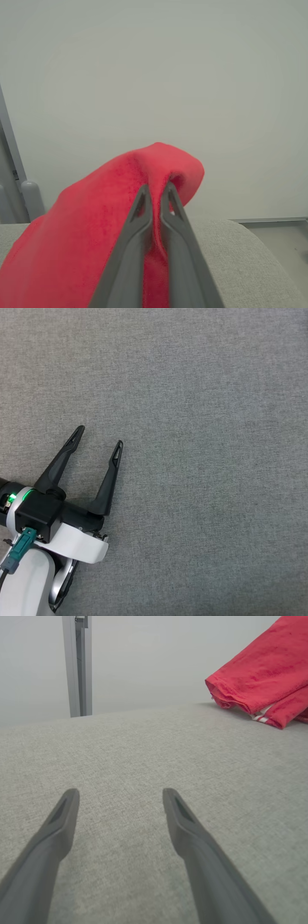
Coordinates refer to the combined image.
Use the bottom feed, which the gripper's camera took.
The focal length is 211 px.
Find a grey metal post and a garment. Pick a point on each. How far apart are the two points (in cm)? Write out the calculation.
Grey metal post: at (77, 663), depth ≈ 52.2 cm
Garment: at (282, 676), depth ≈ 30.0 cm
Gap in the image plane ≈ 37.7 cm
Depth gap = 52.2 - 30.0 = 22.2 cm
Total distance = √(gap in the image plane² + depth gap²) = √(37.7² + 22.2²) = 43.8 cm
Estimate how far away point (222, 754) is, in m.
0.21
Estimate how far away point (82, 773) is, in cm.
17.4
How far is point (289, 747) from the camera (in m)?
0.23
